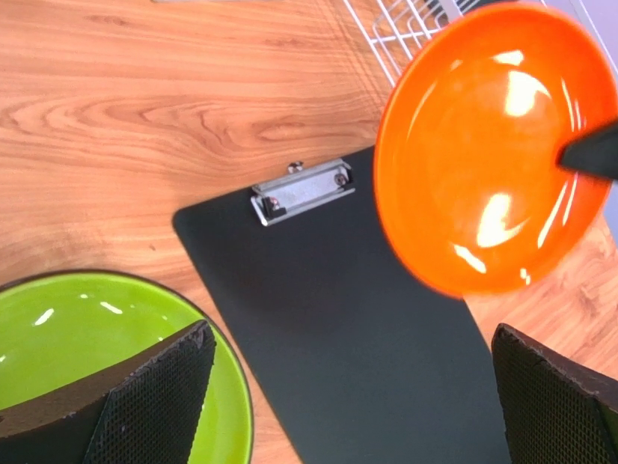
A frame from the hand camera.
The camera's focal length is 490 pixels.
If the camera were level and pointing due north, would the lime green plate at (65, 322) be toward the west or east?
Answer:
West
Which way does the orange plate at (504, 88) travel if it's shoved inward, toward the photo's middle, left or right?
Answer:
Left
